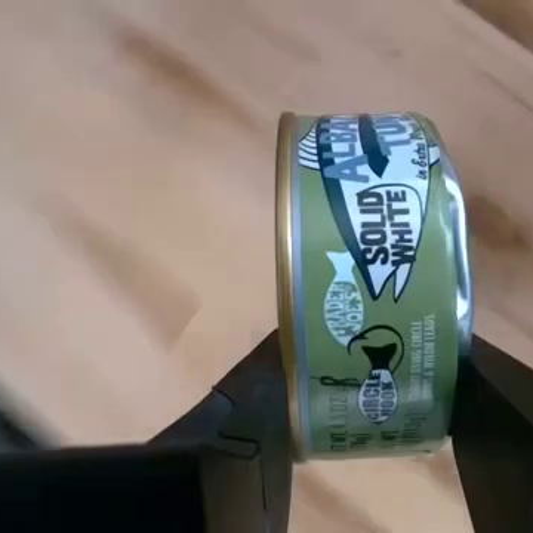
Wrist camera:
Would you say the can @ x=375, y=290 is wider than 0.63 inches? yes
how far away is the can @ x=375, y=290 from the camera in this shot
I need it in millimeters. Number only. 84
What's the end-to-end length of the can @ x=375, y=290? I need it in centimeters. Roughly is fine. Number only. 7
